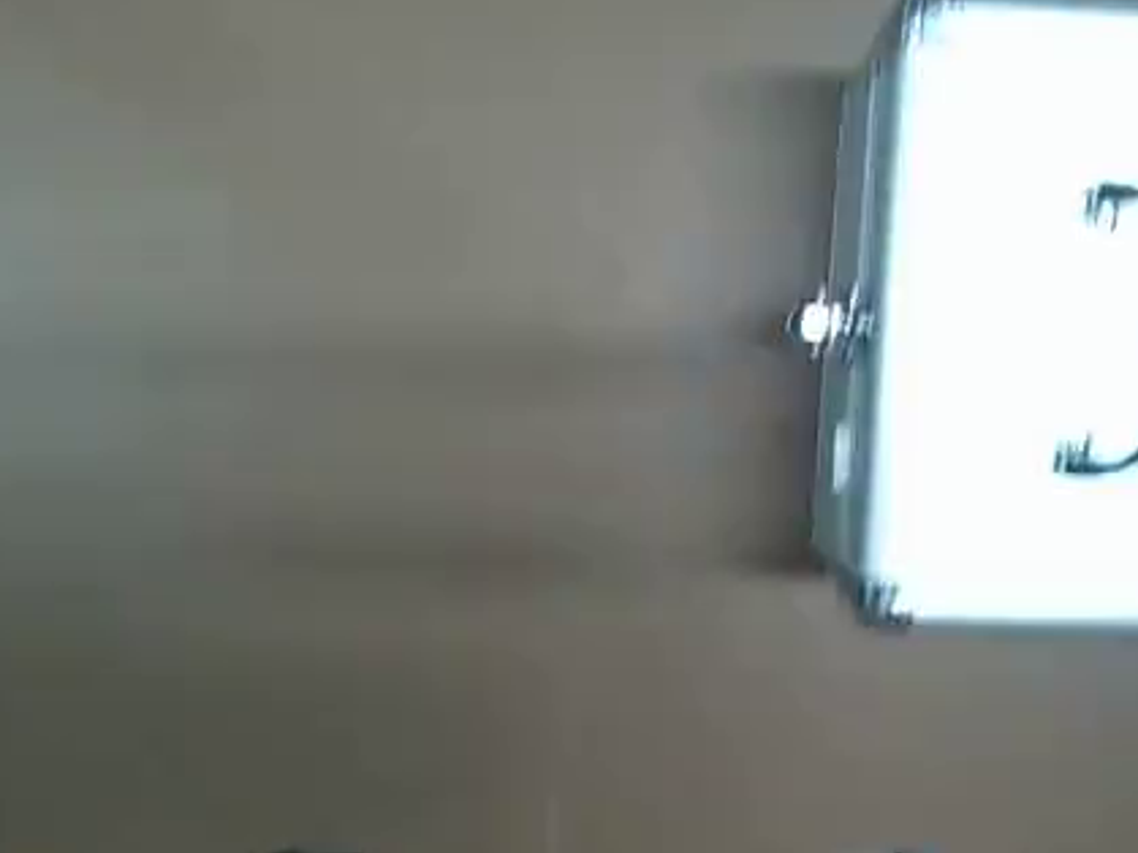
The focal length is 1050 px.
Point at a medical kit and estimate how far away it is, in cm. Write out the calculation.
Pixel: (1074, 324)
Edges: (984, 623), (1076, 5)
Span in the image = √((1076 - 984)² + (623 - 5)²) = 625 px
Real span ≈ 25.7 cm
Depth = focal length × real span / span in the image = 1050 × 25.7 / 625 = 43.2 cm
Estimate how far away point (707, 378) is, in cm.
57.0
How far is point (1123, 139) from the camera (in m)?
0.423
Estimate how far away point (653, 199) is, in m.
0.550
